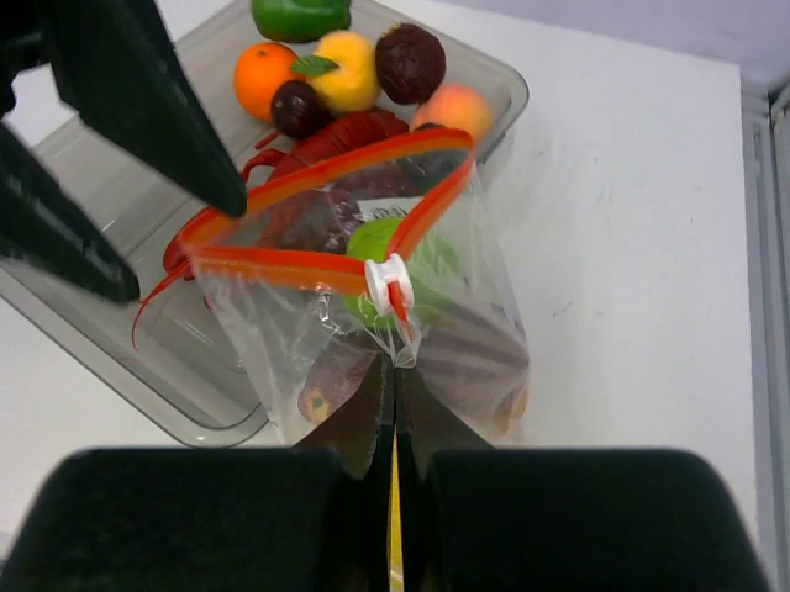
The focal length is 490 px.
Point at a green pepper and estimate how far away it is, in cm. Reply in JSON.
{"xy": [300, 19], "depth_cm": 45.5}
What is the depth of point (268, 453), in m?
0.035
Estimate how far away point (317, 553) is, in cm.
3.4
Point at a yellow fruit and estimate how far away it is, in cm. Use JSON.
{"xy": [346, 69], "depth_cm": 45.5}
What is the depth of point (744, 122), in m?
0.573
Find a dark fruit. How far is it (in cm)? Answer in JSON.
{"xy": [412, 62], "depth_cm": 43.1}
